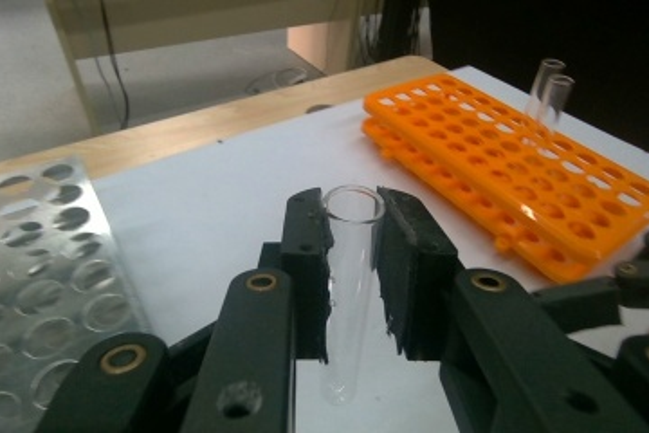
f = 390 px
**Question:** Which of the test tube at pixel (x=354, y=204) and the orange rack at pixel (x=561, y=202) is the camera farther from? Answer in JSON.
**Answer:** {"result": "orange rack"}

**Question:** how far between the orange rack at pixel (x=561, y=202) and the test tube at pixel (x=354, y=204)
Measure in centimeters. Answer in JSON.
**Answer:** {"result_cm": 25}

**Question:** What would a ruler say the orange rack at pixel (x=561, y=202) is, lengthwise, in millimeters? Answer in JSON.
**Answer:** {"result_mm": 235}

